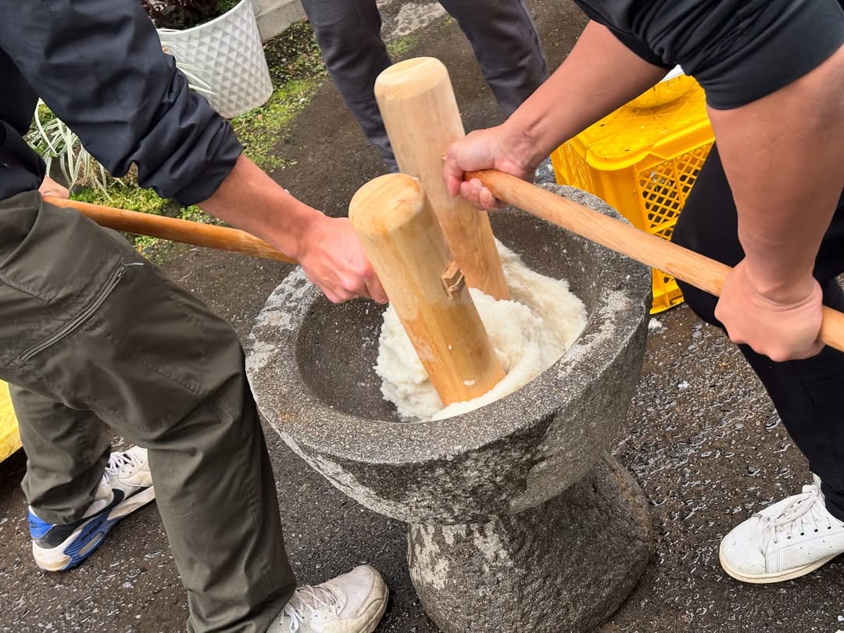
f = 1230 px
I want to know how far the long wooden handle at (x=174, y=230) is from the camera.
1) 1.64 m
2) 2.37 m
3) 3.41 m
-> 1
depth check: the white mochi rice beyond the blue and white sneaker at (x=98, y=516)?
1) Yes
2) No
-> 2
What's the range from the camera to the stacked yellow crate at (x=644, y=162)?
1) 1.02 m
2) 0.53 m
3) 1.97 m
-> 3
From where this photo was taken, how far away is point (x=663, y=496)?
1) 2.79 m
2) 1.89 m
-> 2
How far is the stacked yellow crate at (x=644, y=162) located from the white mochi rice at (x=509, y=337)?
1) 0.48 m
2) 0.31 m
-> 1
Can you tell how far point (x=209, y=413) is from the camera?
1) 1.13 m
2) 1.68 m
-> 2
